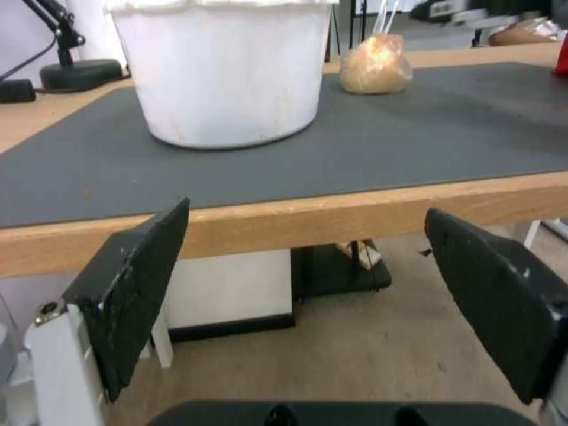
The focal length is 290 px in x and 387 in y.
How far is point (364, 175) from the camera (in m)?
0.25
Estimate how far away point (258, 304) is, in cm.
112.9
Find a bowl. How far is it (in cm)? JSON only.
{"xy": [225, 71], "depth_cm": 24.6}
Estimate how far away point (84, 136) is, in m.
0.34
